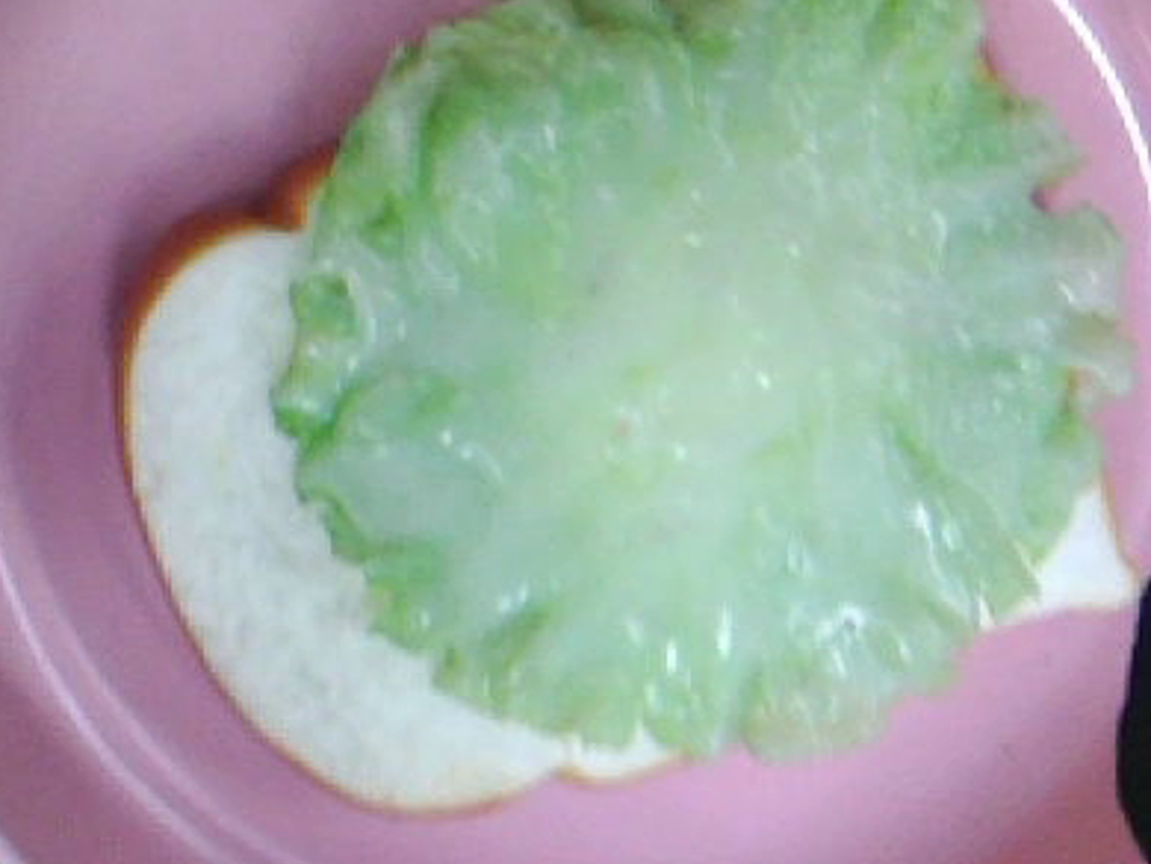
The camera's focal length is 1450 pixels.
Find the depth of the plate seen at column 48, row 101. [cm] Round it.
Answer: 19 cm, roughly.
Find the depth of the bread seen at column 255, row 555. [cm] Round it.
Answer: 19 cm, roughly.
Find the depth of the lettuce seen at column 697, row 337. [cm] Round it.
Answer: 20 cm, roughly.
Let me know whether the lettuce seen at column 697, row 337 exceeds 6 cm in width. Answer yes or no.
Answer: yes
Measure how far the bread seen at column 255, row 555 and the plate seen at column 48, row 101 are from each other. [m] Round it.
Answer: Straight line: 0.07 m.
